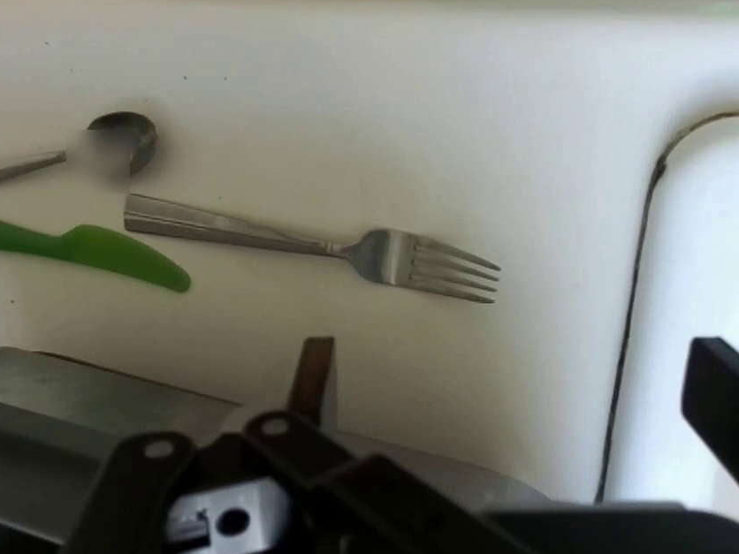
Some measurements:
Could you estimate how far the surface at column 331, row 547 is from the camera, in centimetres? Depth: 10 centimetres.
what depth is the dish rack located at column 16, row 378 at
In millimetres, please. Around 274 millimetres.
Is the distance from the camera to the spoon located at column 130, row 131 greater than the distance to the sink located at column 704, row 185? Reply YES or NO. YES
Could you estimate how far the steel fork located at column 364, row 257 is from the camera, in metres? It's 0.31 metres away.
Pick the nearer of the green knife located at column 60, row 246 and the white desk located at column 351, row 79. That would be the white desk.
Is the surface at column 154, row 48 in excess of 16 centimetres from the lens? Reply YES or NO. YES
